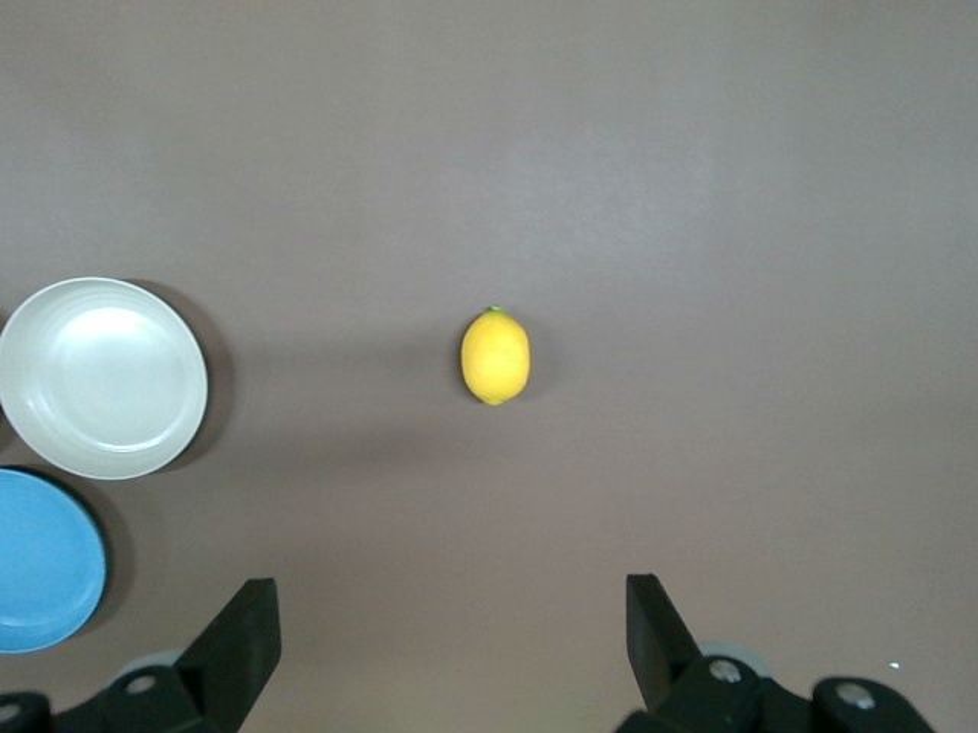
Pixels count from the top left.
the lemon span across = 6 cm
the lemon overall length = 9 cm
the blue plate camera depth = 60 cm
